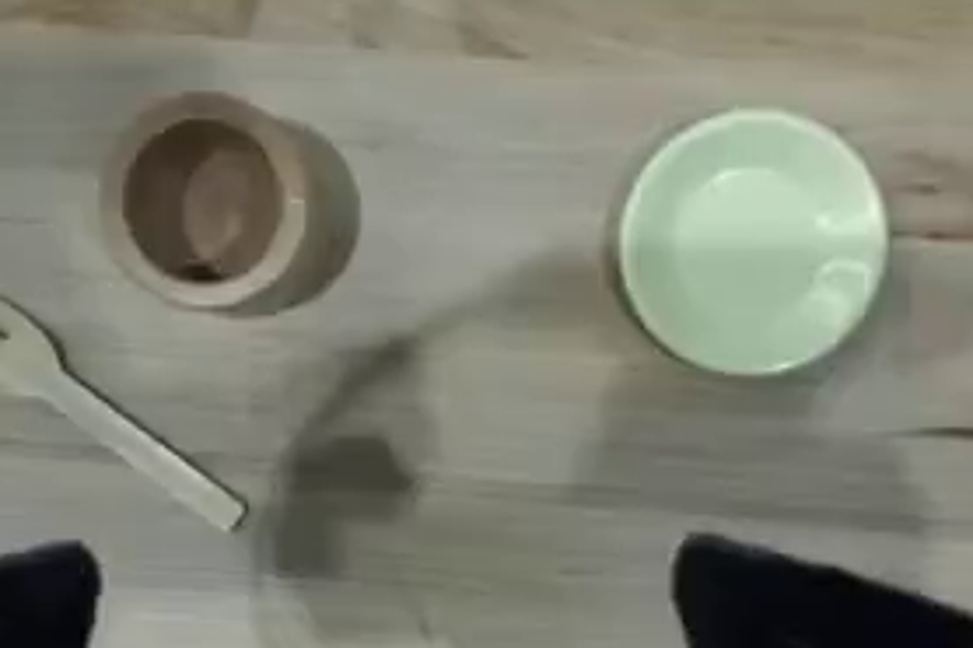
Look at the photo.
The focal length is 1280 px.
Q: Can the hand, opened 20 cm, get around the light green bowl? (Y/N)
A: Y
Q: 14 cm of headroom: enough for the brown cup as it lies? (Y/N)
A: Y
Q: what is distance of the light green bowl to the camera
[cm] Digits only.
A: 39.3
